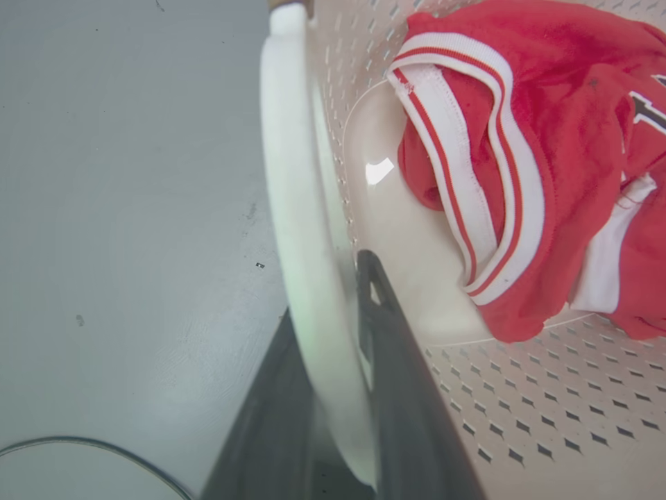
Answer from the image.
Note to self: check how much farther the spot at (361,109) is from the camera than the spot at (538,133). [millimetres] Just the number. 68
what is distance of the spot at (652,275) to the camera
[millimetres] Just the number. 191
Figure out the depth difference between the spot at (49,148) and the closer spot at (580,106)
[millimetres] Just the number. 243
How far does the spot at (49,445) lie from the point of view of this shot, in millimetres? Just the number. 397
What depth does the camera see the spot at (621,65) at, in millimetres? Just the number. 182
How much distance lies between the spot at (652,275) and the spot at (49,148), point to point, in millimetres? Just the number. 604
